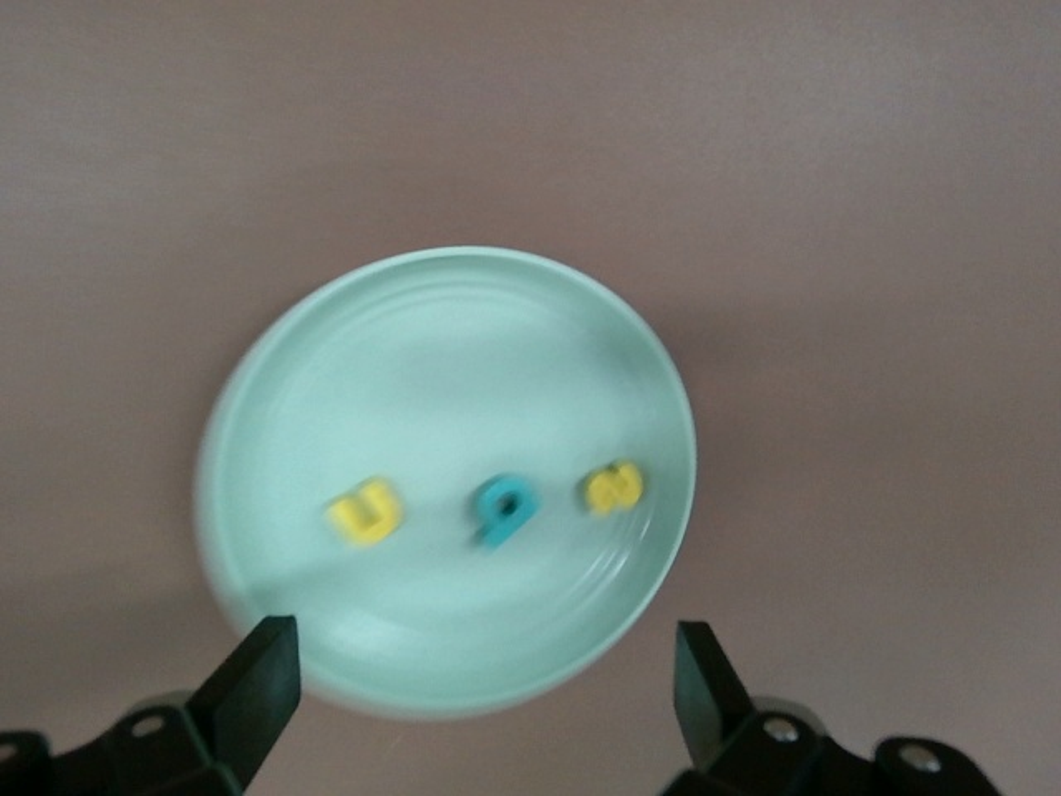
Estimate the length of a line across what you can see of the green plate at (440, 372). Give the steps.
Physical span: about 20.0 cm
Opposite edges: (272, 327), (624, 629)
Apparent span = sqrt((624 - 272)^2 + (629 - 327)^2) = 464 px
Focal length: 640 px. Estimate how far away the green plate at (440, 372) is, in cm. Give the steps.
Distance = focal length * physical span / apparent span = 640 * 20.0 / 464 = 27.6 cm
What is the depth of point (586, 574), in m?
0.303
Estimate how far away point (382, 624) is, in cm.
28.5
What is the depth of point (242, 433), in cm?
23.8
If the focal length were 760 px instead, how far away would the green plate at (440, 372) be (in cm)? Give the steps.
Distance = focal length * physical span / apparent span = 760 * 20.0 / 464 = 32.8 cm
